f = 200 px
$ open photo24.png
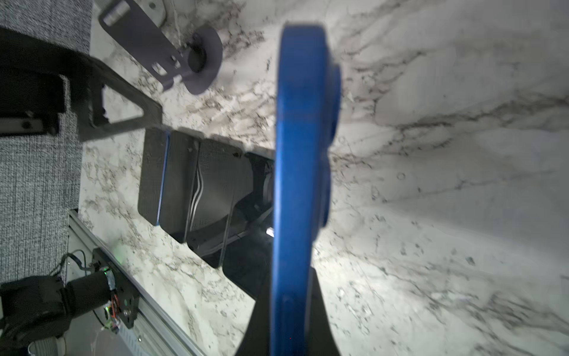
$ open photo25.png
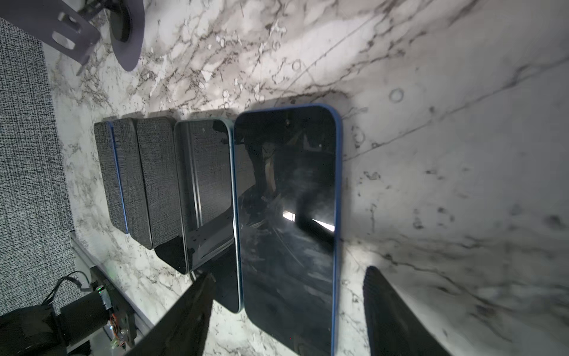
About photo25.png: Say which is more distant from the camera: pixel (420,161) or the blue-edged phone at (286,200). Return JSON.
{"result": "blue-edged phone at (286,200)"}
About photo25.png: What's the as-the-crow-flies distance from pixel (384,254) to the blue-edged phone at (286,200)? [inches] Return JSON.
{"result_in": 2.2}
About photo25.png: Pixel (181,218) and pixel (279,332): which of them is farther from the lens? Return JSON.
{"result": "pixel (181,218)"}
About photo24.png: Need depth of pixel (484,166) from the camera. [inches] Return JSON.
{"result_in": 5.1}
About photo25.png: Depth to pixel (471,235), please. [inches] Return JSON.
{"result_in": 3.1}
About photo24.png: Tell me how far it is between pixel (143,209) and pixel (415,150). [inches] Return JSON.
{"result_in": 15.4}
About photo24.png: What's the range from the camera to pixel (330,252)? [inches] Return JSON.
{"result_in": 7.1}
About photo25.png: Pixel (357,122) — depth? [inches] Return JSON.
{"result_in": 3.8}
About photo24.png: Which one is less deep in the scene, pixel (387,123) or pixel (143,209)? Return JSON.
{"result": "pixel (387,123)"}
